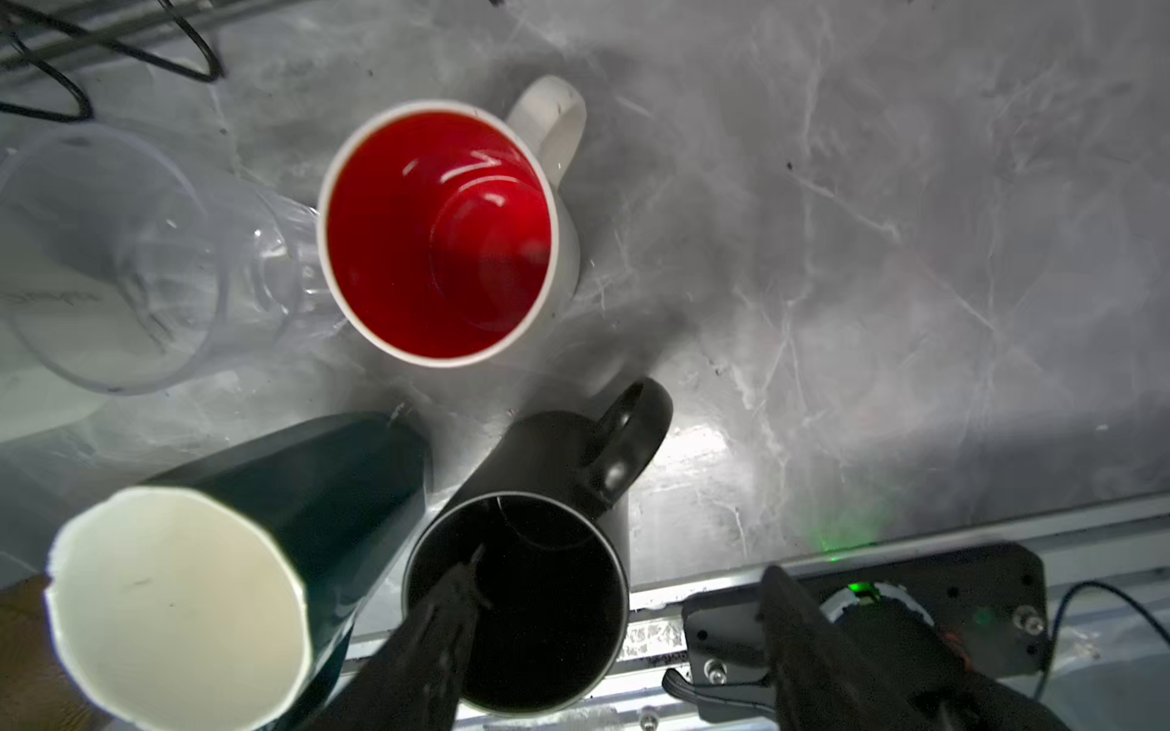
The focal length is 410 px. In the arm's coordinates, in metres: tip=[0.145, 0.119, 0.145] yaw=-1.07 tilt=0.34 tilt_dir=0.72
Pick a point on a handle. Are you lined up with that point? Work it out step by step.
Handle: at (635, 422)
Going straight down, the gripper lands at: (618, 479)
Offset right in the picture: about 0.006 m
Offset up in the picture: about 0.017 m
Picture right, in the arm's axes = (cos(yaw), sin(yaw)) = (cos(-1.07), sin(-1.07)) = (0.480, -0.877)
Picture up, in the arm's axes = (-sin(yaw), cos(yaw)) = (0.877, 0.480)
Move = offset right * picture right + offset up * picture up = 0.006 * (0.480, -0.877) + 0.017 * (0.877, 0.480) = (0.018, 0.003) m
New position = tip + move = (0.145, 0.119) + (0.018, 0.003) = (0.163, 0.122) m
Distance to move = sqrt(0.018^2 + 0.003^2) = 0.018 m
Lined up (within 0.02 m)? 0.018 < 0.02, so yes
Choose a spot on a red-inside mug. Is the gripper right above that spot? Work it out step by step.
Red-inside mug: at (445, 224)
Going straight down, the gripper lands at: (618, 479)
Offset right in the picture: about -0.092 m
Offset up in the picture: about 0.096 m
Picture right, in the arm's axes = (cos(yaw), sin(yaw)) = (cos(-1.07), sin(-1.07)) = (0.480, -0.877)
Picture up, in the arm's axes = (-sin(yaw), cos(yaw)) = (0.877, 0.480)
Move = offset right * picture right + offset up * picture up = -0.092 * (0.480, -0.877) + 0.096 * (0.877, 0.480) = (0.040, 0.127) m
New position = tip + move = (0.145, 0.119) + (0.040, 0.127) = (0.185, 0.246) m
Distance to move = sqrt(0.040^2 + 0.127^2) = 0.133 m
Lined up (within 0.02 m)? 0.133 >= 0.02, so no
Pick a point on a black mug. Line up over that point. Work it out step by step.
Black mug: at (554, 638)
Going straight down, the gripper lands at: (618, 479)
Offset right in the picture: about -0.029 m
Offset up in the picture: about -0.073 m
Picture right, in the arm's axes = (cos(yaw), sin(yaw)) = (cos(-1.07), sin(-1.07)) = (0.480, -0.877)
Picture up, in the arm's axes = (-sin(yaw), cos(yaw)) = (0.877, 0.480)
Move = offset right * picture right + offset up * picture up = -0.029 * (0.480, -0.877) + (-0.073) * (0.877, 0.480) = (-0.078, -0.010) m
New position = tip + move = (0.145, 0.119) + (-0.078, -0.010) = (0.067, 0.109) m
Distance to move = sqrt((-0.078)^2 + (-0.010)^2) = 0.079 m
Already lined up (within 0.02 m)? 0.079 >= 0.02, so no
